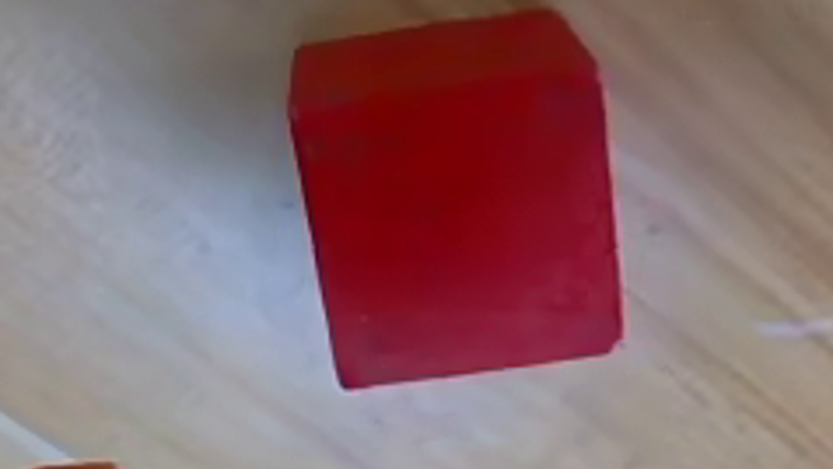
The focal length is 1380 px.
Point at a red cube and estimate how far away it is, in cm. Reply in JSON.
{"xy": [453, 155], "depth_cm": 17.5}
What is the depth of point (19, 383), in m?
0.230
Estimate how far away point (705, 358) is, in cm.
23.7
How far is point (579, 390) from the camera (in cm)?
23.8
